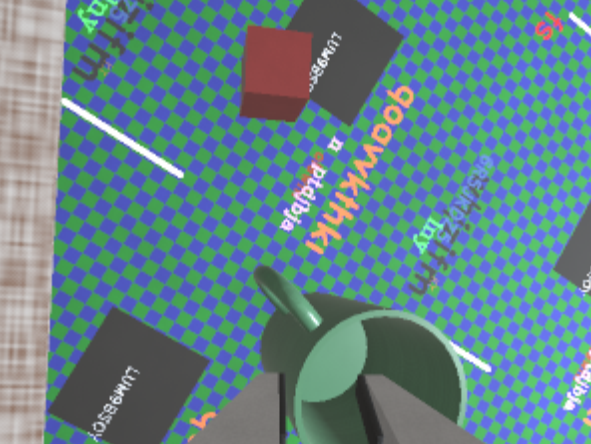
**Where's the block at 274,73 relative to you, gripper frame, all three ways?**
Roughly 15 millimetres left, 97 millimetres up and 164 millimetres forward.

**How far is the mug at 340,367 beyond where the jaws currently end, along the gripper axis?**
134 millimetres or so.

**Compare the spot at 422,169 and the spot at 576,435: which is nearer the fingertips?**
The spot at 422,169, it's closer.

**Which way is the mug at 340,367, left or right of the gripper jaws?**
I'm going with right.

